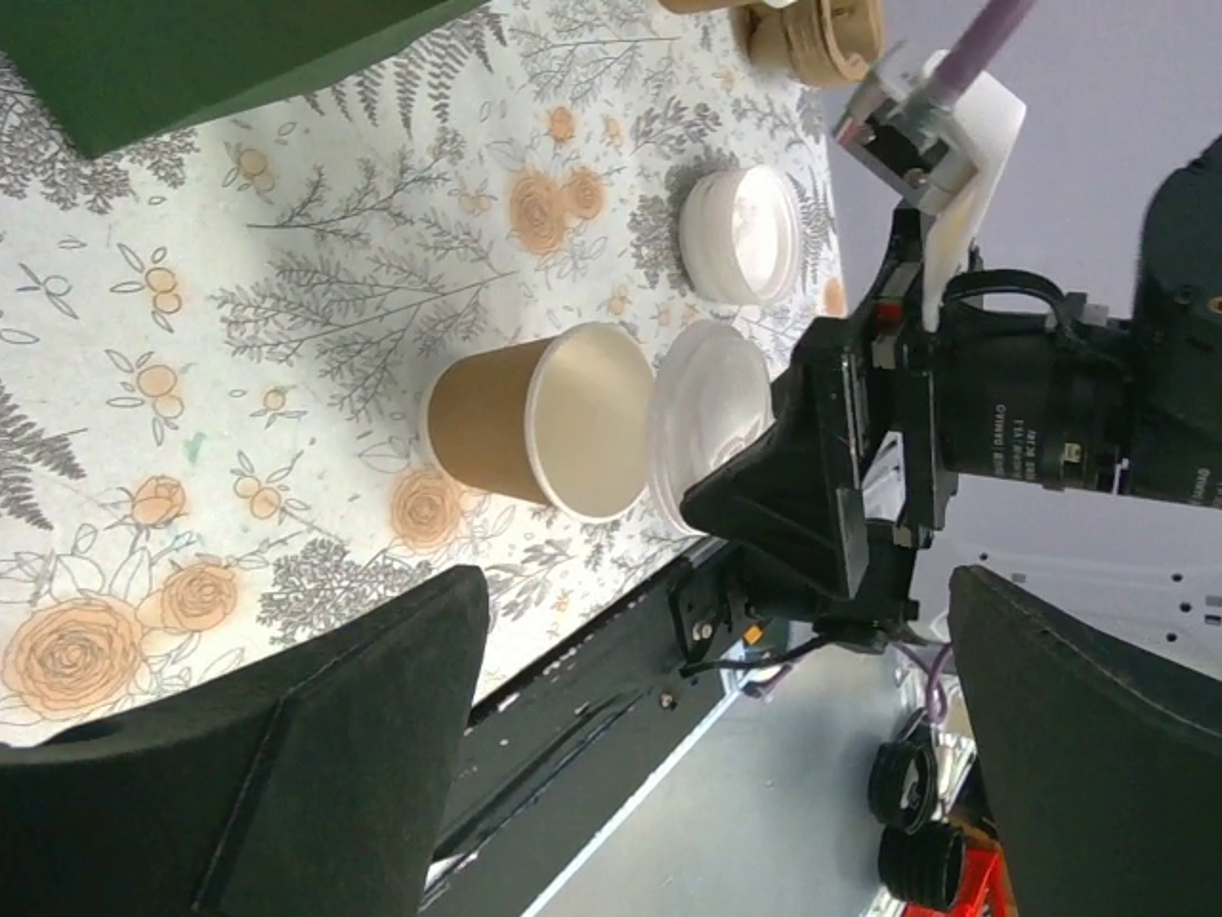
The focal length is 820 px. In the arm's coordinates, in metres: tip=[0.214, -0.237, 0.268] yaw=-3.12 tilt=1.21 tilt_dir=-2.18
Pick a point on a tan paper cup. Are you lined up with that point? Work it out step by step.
Tan paper cup: pixel (535, 411)
Spot straight below the gripper: (114, 510)
Gap right in the picture ≈ 0.108 m
Gap up in the picture ≈ 0.038 m
Picture right, in the arm's axes = (cos(yaw), sin(yaw)) = (cos(-3.12), sin(-3.12)) = (-1.000, -0.022)
Picture up, in the arm's axes = (-sin(yaw), cos(yaw)) = (0.022, -1.000)
Move = gap right · picture right + gap up · picture up = 0.108 · (-1.000, -0.022) + 0.038 · (0.022, -1.000) = (-0.107, -0.040) m
Target = tip + move = (0.214, -0.237) + (-0.107, -0.040) = (0.107, -0.277) m
Length of the move = √((-0.107)² + (-0.040)²) = 0.114 m
Lined up (within 0.02 m)? 0.114 ≥ 0.02, so no
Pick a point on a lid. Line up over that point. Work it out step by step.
Lid: pixel (709, 396)
Spot straight below the gripper: (114, 510)
Gap right in the picture ≈ 0.149 m
Gap up in the picture ≈ 0.045 m
Picture right, in the arm's axes = (cos(yaw), sin(yaw)) = (cos(-3.12), sin(-3.12)) = (-1.000, -0.022)
Picture up, in the arm's axes = (-sin(yaw), cos(yaw)) = (0.022, -1.000)
Move = gap right · picture right + gap up · picture up = 0.149 · (-1.000, -0.022) + 0.045 · (0.022, -1.000) = (-0.148, -0.048) m
Target = tip + move = (0.214, -0.237) + (-0.148, -0.048) = (0.066, -0.285) m
Length of the move = √((-0.148)² + (-0.048)²) = 0.156 m
Lined up to begin with (within 0.02 m)? 0.156 ≥ 0.02, so no
